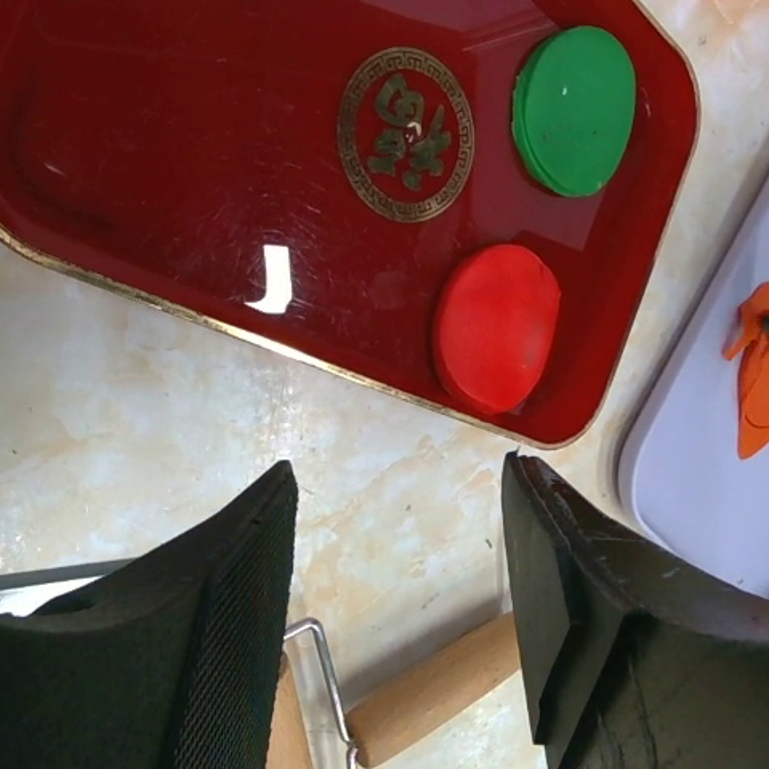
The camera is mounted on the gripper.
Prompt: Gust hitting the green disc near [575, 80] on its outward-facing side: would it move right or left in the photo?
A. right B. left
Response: B

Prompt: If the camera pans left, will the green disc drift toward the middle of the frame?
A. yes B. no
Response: B

